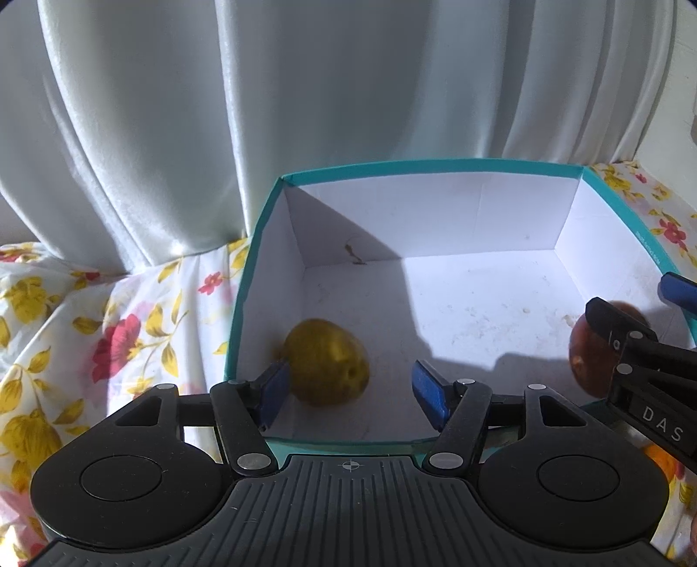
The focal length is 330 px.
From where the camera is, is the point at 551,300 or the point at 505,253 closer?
the point at 551,300

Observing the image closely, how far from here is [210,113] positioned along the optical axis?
0.801ft

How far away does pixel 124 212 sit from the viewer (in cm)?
27.5

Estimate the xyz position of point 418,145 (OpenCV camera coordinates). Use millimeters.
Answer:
(80, -165, 348)

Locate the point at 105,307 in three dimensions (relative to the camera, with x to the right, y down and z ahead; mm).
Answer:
(-291, 24, 309)

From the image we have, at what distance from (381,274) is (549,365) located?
17.1cm

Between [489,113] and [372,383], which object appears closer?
[372,383]

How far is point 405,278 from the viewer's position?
295 mm

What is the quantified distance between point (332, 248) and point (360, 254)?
2.7 cm

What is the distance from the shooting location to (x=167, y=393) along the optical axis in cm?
8.4

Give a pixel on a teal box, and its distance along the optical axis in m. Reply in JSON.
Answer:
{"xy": [436, 166], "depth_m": 0.239}

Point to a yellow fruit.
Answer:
(327, 362)

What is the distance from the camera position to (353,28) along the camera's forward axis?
0.734 feet

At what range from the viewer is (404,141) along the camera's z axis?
1.116ft

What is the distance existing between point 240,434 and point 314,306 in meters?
0.216

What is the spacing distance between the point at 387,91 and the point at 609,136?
437 mm

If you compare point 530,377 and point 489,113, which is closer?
point 530,377

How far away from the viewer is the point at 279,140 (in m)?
0.281

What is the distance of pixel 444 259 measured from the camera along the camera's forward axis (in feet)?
1.004
